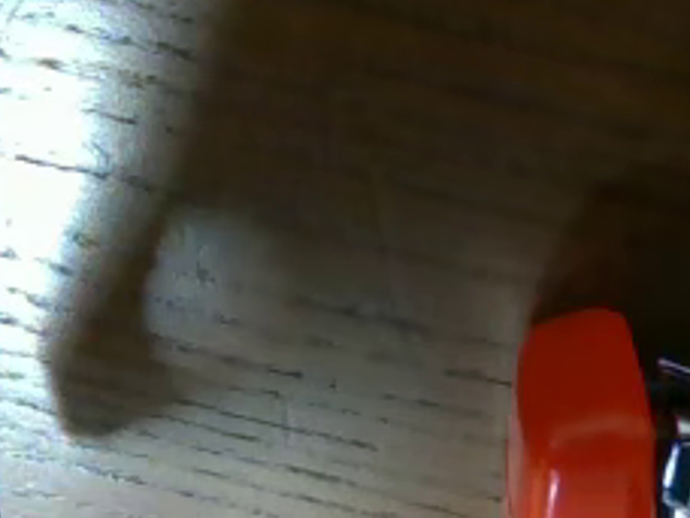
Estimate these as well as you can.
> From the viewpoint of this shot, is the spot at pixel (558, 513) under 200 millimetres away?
yes
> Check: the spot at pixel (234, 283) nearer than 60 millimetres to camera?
no
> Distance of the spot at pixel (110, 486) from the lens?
roughly 114 millimetres
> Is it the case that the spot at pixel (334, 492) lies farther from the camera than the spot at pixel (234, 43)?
yes
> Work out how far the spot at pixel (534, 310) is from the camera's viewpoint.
roughly 95 millimetres
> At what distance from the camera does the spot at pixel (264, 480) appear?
roughly 111 millimetres
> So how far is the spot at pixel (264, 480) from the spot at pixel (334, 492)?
roughly 8 millimetres
